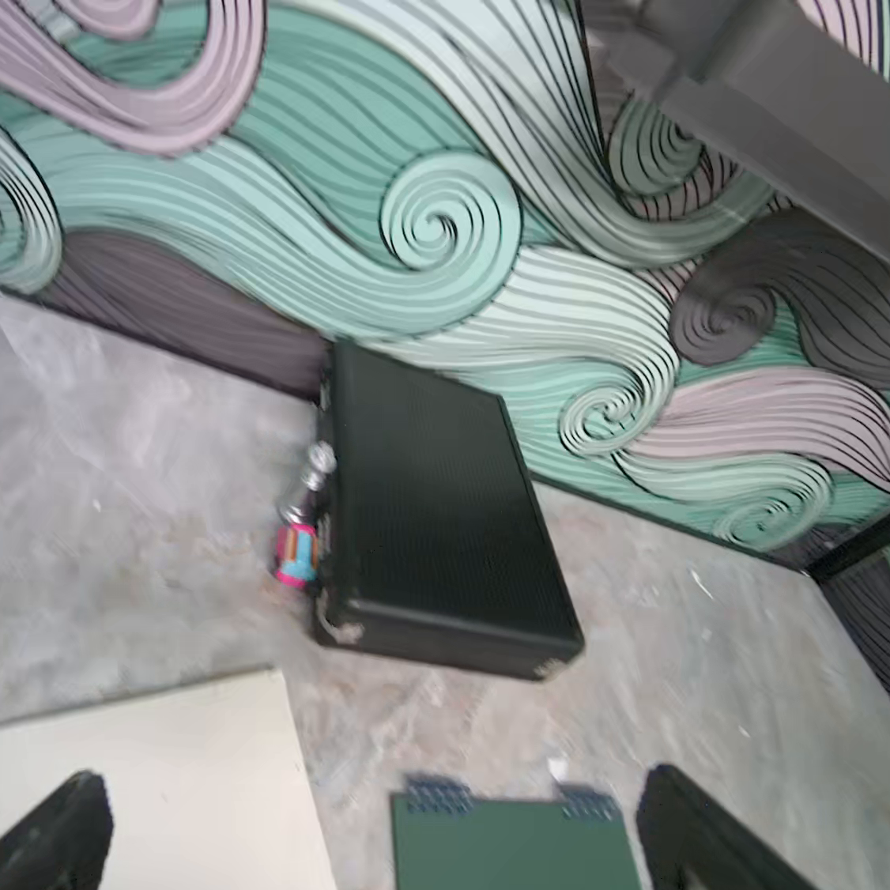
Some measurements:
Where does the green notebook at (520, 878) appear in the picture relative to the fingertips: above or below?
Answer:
Below
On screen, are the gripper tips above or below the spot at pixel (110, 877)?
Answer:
Above
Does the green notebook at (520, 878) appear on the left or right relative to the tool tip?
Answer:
Right
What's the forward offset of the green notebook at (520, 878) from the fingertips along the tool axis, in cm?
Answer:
13.0 cm
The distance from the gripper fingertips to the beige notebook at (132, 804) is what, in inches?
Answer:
9.7 in
